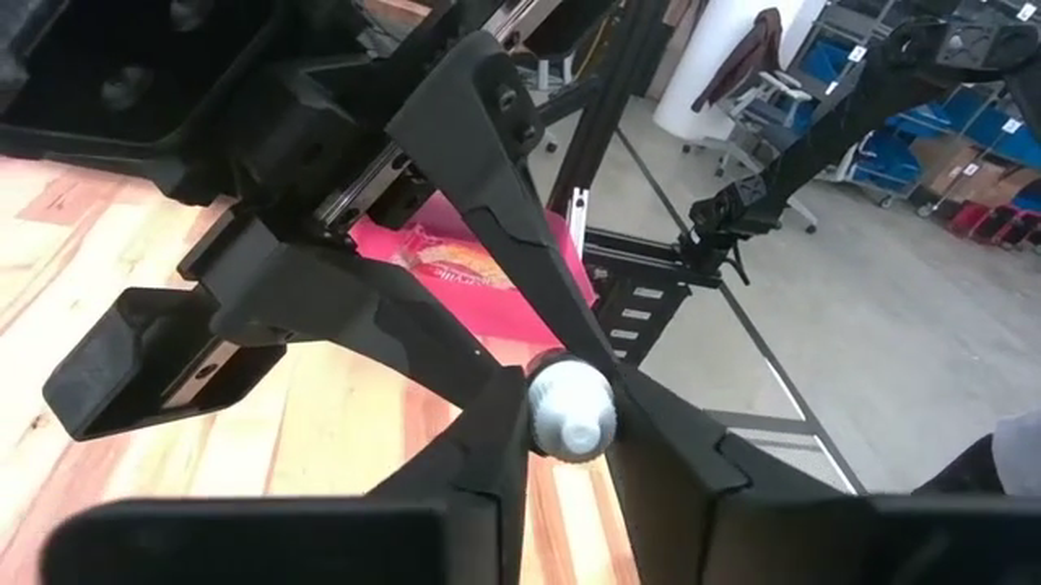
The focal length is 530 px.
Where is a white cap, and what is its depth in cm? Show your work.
Location: (570, 389)
Endpoints: (565, 360), (579, 462)
Apparent size = sqrt((579 - 565)^2 + (462 - 360)^2) = 103 px
Real size: about 1.9 cm
Depth = focal length * real size / apparent size = 530 * 1.9 / 103 = 9.8 cm
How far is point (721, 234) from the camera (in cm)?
79.0
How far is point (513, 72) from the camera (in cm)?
12.9
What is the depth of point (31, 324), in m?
0.411
